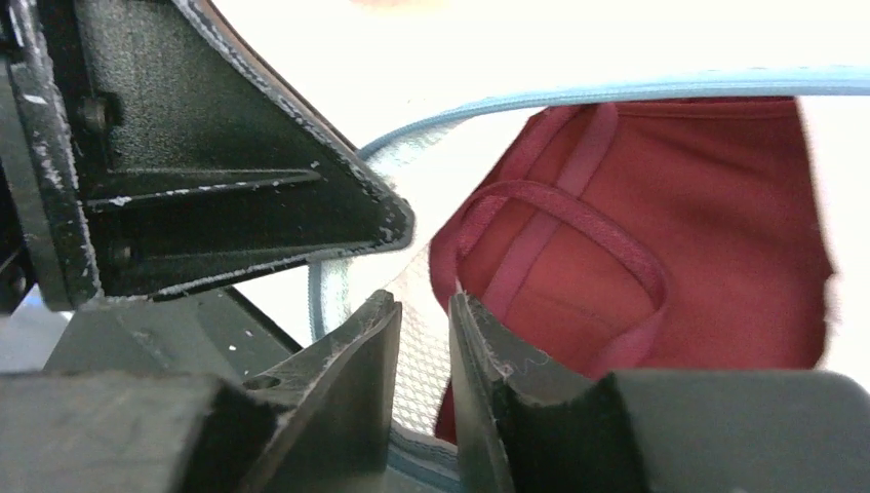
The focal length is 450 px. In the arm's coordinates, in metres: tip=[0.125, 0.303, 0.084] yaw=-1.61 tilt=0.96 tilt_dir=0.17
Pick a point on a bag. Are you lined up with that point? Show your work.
Bag: at (629, 241)
Spot straight below the gripper: (468, 291)
Gap right in the image ≈ 0.074 m
Gap up in the image ≈ 0.023 m
Image right, in the arm's axes = (cos(yaw), sin(yaw)) = (cos(-1.61), sin(-1.61)) = (-0.039, -0.999)
Image up, in the arm's axes = (-sin(yaw), cos(yaw)) = (0.999, -0.039)
Move = gap right × image right + gap up × image up = 0.074 × (-0.039, -0.999) + 0.023 × (0.999, -0.039) = (0.020, -0.075) m
New position = tip + move = (0.125, 0.303) + (0.020, -0.075) = (0.145, 0.228) m
Length of the move = √(0.020² + (-0.075)²) = 0.078 m
Lined up (within 0.02 m)? 0.078 ≥ 0.02, so no
